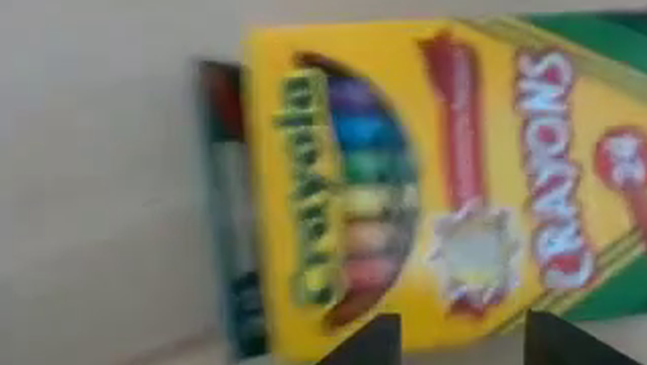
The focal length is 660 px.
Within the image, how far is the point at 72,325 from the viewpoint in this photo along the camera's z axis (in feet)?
0.53

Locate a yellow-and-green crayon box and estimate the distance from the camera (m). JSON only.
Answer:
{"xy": [443, 183], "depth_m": 0.140}

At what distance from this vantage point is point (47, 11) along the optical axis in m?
0.17

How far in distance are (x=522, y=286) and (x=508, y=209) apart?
0.02m

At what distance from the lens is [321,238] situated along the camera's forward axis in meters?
0.14

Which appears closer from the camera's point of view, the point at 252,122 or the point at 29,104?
the point at 252,122

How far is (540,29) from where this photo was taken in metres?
0.14

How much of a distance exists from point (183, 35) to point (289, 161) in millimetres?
53

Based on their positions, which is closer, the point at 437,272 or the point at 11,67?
the point at 437,272

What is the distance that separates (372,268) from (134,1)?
0.09 meters

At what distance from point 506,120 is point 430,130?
0.68 inches

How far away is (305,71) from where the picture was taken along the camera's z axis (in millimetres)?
143

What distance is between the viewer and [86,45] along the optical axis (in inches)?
6.73

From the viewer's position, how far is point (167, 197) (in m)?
0.17

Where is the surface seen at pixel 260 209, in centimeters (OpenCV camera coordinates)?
(-1.3, 0.6, 14.1)

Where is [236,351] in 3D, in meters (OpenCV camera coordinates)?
(-0.020, 0.040, 0.158)

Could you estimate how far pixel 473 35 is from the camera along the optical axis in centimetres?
14.5
